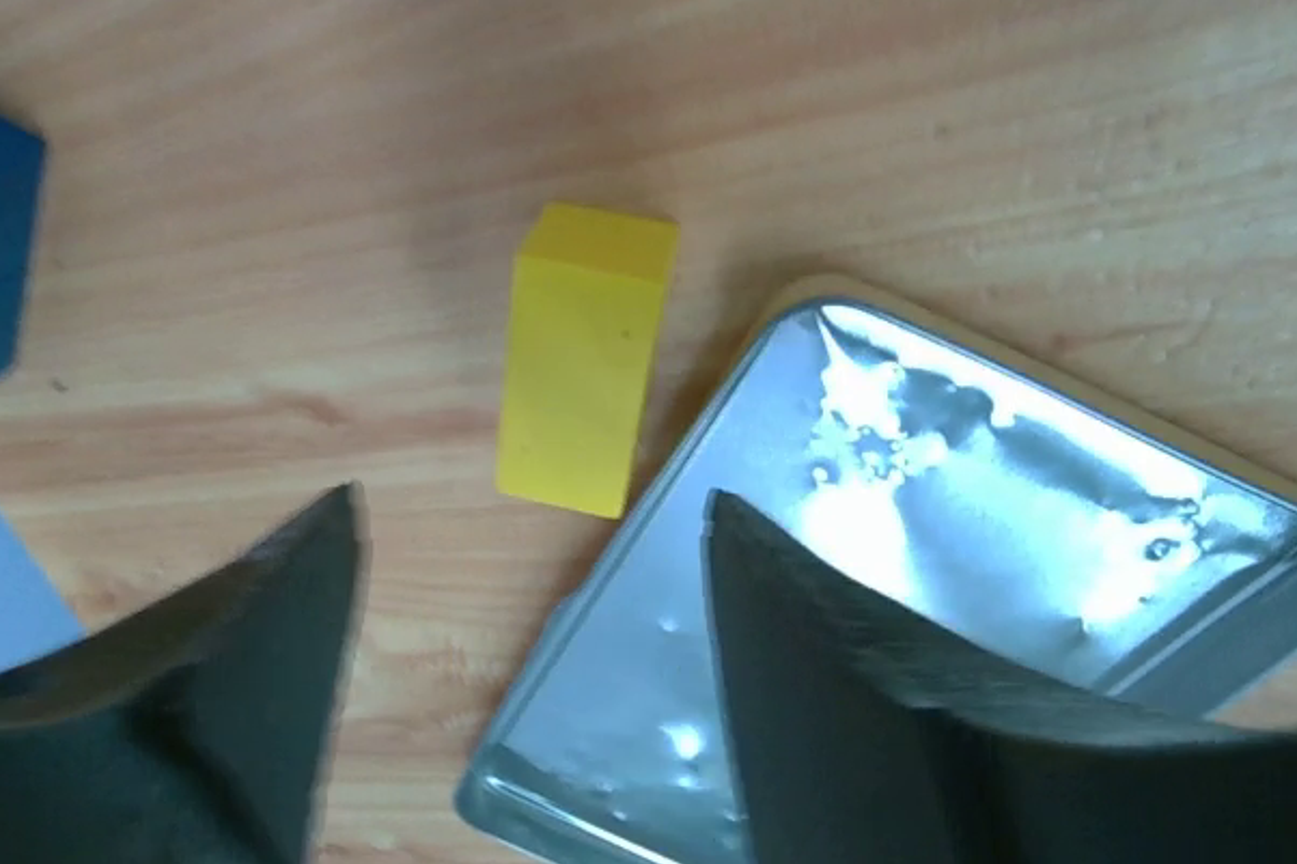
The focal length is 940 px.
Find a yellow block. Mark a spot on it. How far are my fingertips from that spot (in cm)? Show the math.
Where the fingertips would meet: at (533, 508), depth ≈ 14.9 cm
Yellow block: at (591, 266), depth ≈ 14.7 cm
Forward = object depth − fingertip depth = 14.7 − 14.9 = -0.2 cm
Right of the fingertips ≈ 0.9 cm
Down from the fingertips ≈ -3.8 cm
Total distance = √(forward² + right² + down²) = √((-0.2)² + 0.9² + (-3.8)²) = 3.9 cm
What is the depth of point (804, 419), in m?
0.177
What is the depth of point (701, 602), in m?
0.210
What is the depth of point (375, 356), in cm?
19.7
